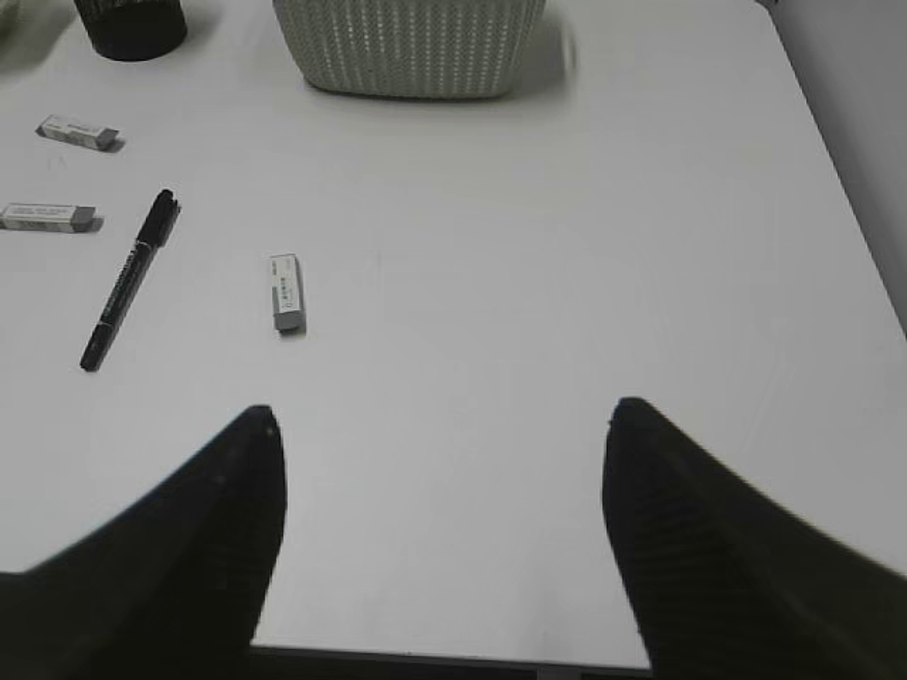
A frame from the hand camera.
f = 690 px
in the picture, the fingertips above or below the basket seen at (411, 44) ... below
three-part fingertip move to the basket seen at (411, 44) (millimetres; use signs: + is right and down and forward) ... (-18, -42, 431)
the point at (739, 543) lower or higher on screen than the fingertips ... lower
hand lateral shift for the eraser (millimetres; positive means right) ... -92
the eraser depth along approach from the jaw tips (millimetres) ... 283
